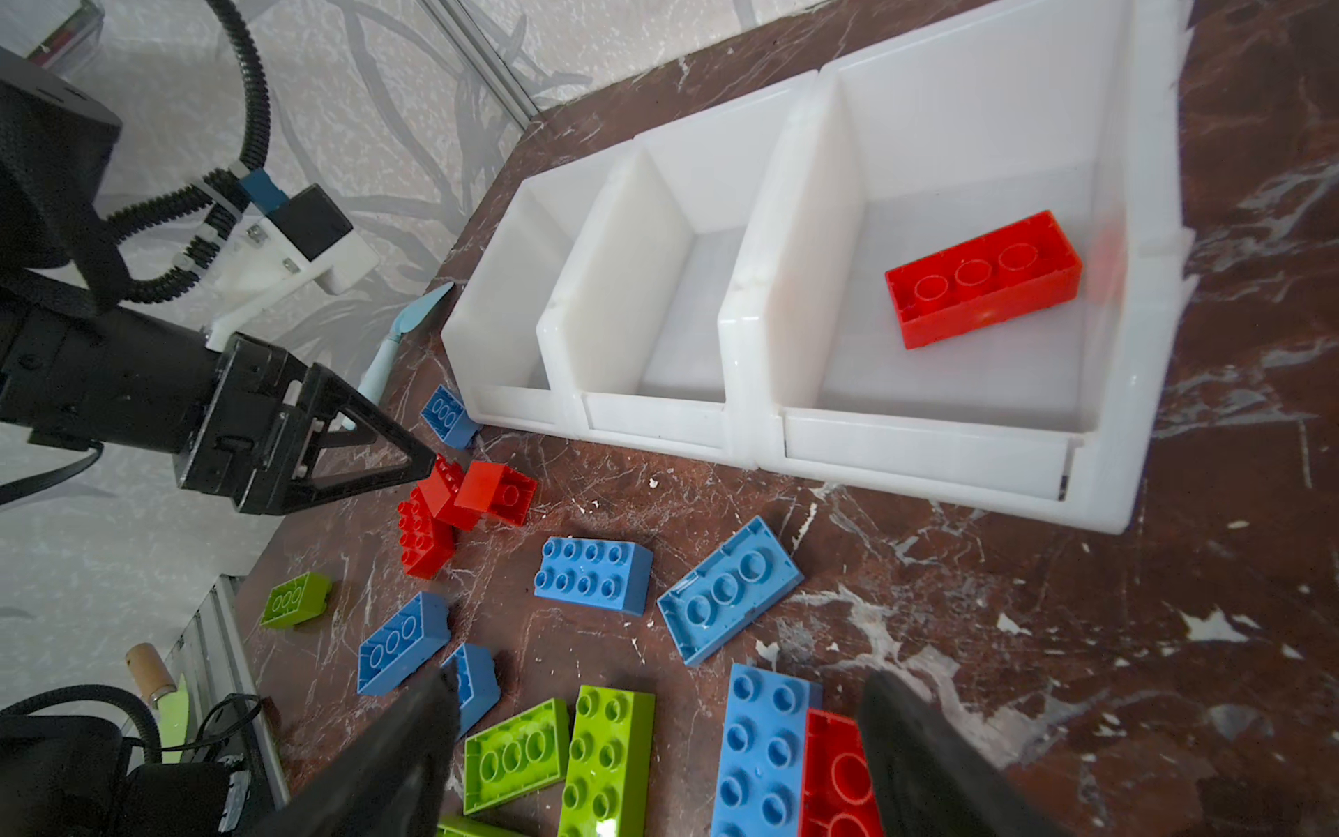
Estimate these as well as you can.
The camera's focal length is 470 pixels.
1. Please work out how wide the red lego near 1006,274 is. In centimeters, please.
~3.6 centimeters
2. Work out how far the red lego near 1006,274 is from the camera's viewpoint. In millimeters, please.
~198 millimeters
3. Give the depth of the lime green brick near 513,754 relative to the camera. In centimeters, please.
~24.3 centimeters
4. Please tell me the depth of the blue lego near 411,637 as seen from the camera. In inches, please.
~12.0 inches
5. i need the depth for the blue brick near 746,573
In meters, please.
~0.217 meters
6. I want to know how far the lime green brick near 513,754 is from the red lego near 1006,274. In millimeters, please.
~313 millimeters
